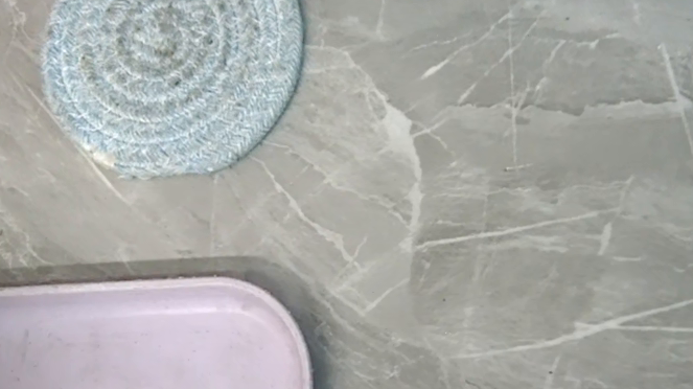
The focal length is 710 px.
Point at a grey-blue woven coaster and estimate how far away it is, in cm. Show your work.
Position in the image: (175, 37)
Edge pixels: (46, 46), (302, 46)
Size in pixels = 302 - 46 = 256 px
Actual size ~ 10.5 cm
Distance from the camera = focal length * actual size / size in pixels = 710 * 10.5 / 256 = 29.1 cm
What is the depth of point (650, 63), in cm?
25.3
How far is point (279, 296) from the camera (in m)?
0.254
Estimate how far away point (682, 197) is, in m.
0.241
